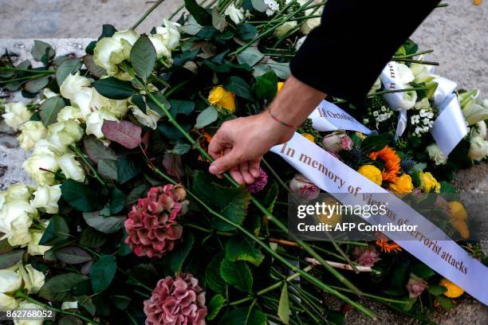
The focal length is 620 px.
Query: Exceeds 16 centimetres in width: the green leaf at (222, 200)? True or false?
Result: false
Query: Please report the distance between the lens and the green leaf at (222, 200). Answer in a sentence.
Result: I'd say 109.6 centimetres.
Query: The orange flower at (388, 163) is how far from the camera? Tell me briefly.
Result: Roughly 127.8 centimetres.
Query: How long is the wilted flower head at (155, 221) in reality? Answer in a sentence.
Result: My estimate is 13.2 centimetres.
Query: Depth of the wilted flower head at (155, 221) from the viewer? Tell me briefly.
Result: 102.9 centimetres from the camera.
